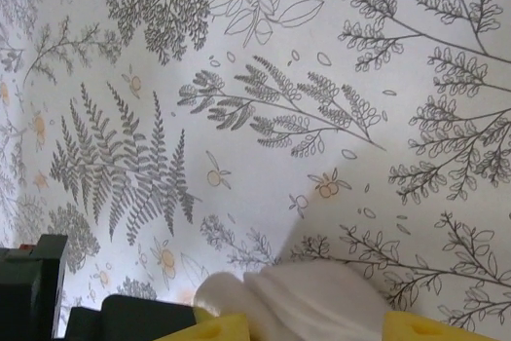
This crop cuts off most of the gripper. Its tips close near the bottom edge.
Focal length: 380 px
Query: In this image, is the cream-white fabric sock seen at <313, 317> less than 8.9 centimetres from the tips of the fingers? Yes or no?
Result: Yes.
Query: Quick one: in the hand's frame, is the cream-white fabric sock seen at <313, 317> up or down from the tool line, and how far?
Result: 3.6 centimetres down.
